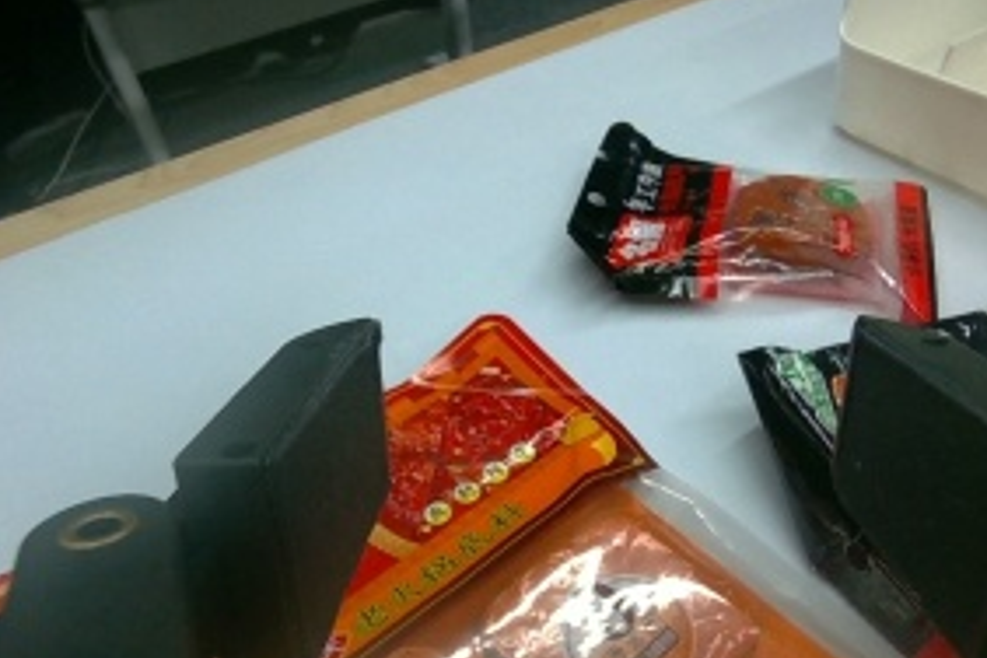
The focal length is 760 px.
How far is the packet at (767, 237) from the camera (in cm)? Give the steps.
Actual size ~ 15.4 cm
Edge pixels: (578, 198), (934, 272)
Apparent size = sqrt((934 - 578)**2 + (272 - 198)**2) = 364 px
Depth = focal length * actual size / apparent size = 760 * 15.4 / 364 = 32.2 cm
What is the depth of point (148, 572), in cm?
6.5
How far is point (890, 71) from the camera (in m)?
0.358
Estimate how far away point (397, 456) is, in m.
0.254
